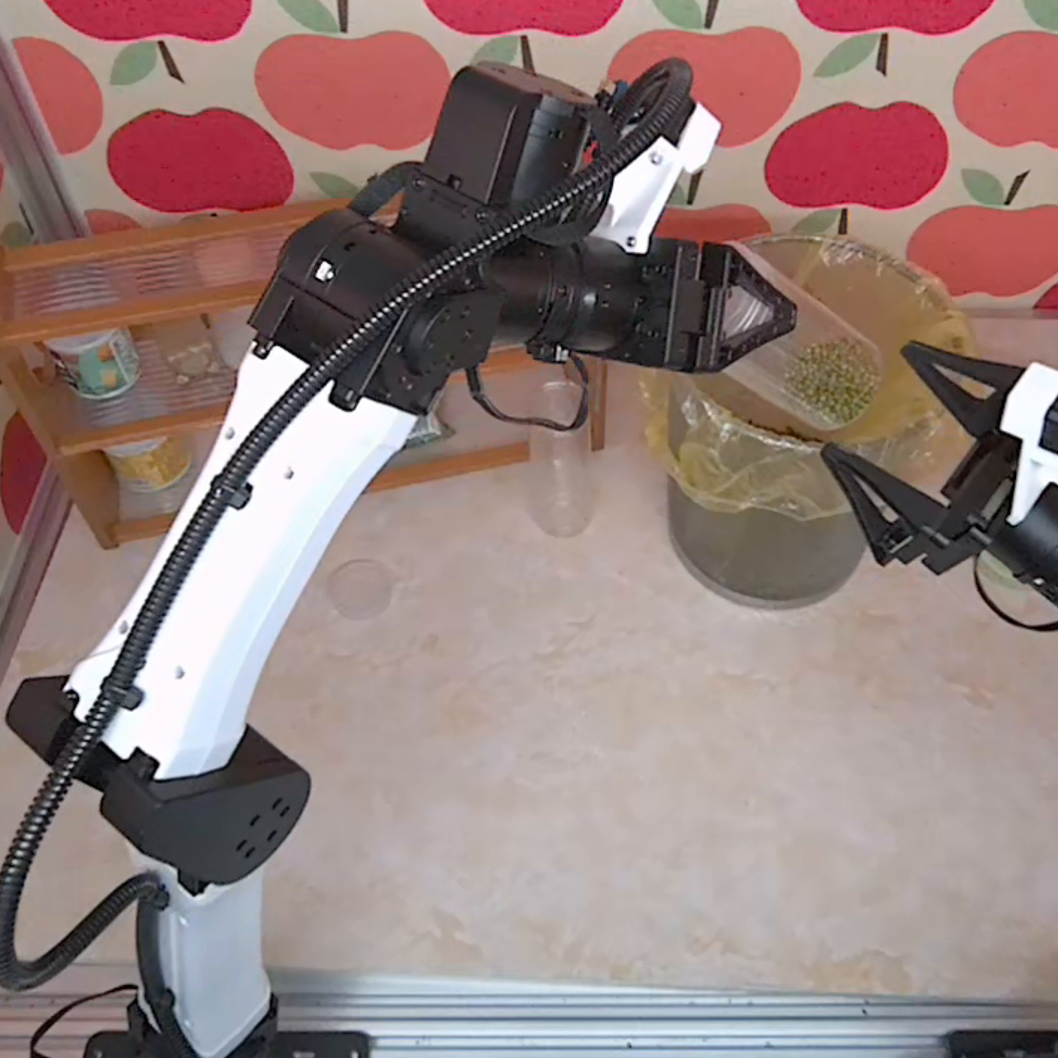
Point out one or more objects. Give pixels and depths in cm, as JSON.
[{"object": "green white cup", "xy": [106, 364], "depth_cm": 92.9}]
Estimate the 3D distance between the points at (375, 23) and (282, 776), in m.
0.72
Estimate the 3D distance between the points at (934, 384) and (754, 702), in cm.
37.5
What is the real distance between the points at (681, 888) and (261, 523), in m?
0.56
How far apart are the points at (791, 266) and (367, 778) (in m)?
0.56
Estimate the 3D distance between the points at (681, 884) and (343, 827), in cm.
27.3
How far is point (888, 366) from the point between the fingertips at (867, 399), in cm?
2.4
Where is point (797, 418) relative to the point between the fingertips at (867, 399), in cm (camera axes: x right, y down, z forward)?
-4.1, 1.2, 0.5
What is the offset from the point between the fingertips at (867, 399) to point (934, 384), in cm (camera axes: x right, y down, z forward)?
4.9, -1.0, 2.5
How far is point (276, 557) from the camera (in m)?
0.44
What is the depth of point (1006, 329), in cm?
121.4
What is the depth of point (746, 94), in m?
1.07
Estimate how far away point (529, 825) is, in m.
0.88
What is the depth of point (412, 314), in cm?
43.4
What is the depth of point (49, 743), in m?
0.46
